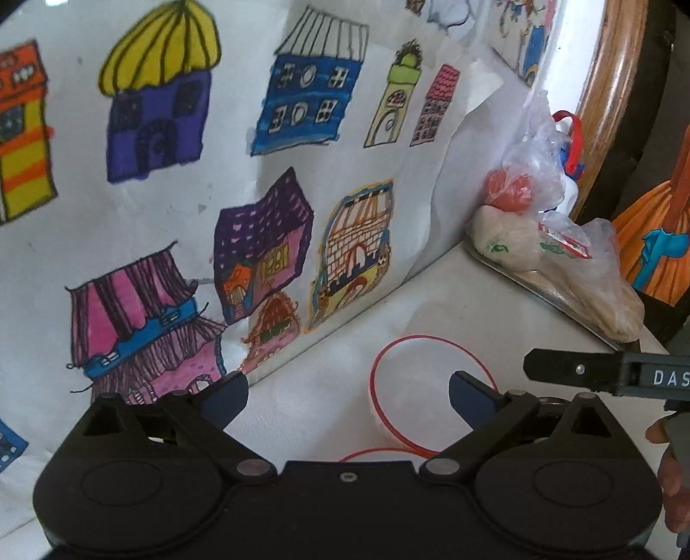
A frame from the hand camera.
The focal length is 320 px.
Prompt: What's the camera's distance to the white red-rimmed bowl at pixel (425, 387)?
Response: About 9.4 inches.

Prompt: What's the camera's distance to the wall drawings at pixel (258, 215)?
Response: About 5.1 inches.

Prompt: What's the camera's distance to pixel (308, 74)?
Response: About 4.1 inches.

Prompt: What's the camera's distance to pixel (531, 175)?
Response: About 14.0 inches.

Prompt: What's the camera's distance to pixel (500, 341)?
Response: About 11.6 inches.

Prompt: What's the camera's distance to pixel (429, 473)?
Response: About 2.2 inches.

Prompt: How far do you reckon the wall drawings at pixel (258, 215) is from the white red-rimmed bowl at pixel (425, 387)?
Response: About 7.1 inches.

